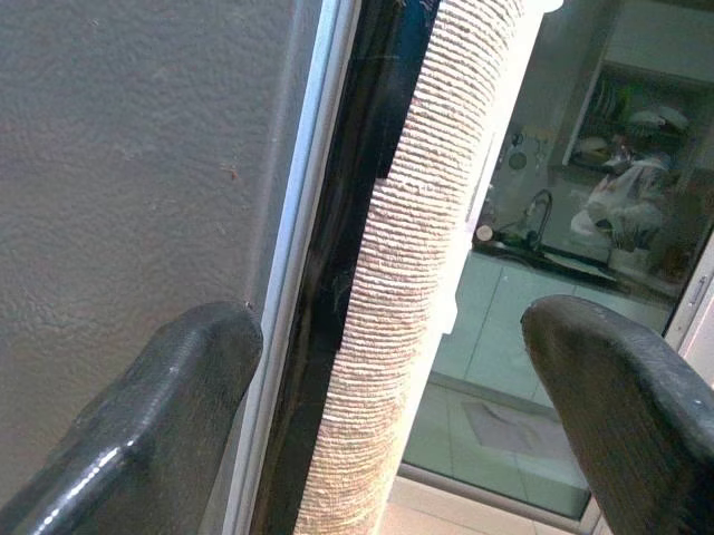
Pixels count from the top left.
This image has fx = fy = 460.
* **camera depth of the spot at 401,310:** 0.108 meters
* **shallower of the spot at 268,512 and the spot at 402,148:** The spot at 402,148
* **the spot at 268,512 to the spot at 402,148 straight line:** 0.100 meters
* **the spot at 443,282 camera range:** 0.111 meters
* **distance camera to the spot at 300,502:** 0.124 meters
* **Euclidean the spot at 320,386–the spot at 401,310:** 0.028 meters
* **dist the spot at 300,502 to the spot at 443,282:** 0.071 meters
